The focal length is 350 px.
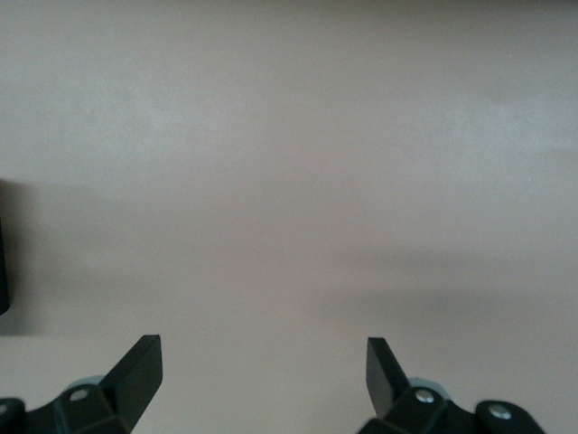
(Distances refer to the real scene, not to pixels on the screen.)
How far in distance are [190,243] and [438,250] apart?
1.314 ft

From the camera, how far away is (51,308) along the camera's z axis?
0.570 meters

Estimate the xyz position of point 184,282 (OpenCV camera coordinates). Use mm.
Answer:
(-173, 104, 567)

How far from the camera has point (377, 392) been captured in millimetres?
127

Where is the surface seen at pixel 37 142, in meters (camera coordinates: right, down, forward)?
(-0.392, -0.117, 0.534)

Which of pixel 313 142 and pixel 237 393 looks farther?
pixel 237 393

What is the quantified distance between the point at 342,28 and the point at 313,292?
1.345ft

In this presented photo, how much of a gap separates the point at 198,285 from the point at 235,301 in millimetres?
66

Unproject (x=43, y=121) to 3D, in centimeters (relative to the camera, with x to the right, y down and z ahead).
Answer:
(-37.9, -14.8, 53.0)

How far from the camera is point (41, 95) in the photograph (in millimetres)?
525

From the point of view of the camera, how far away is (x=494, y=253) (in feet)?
1.860

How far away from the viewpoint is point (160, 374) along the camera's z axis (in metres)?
0.155

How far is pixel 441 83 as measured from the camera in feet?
1.742

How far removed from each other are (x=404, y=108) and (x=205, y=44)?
0.316 meters

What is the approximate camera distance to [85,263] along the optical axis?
561 mm

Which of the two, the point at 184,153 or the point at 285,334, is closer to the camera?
the point at 184,153

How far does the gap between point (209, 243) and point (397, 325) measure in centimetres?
33.8

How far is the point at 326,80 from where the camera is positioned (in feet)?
1.733

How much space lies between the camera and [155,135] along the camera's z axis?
1.757ft

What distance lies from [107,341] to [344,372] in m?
0.401
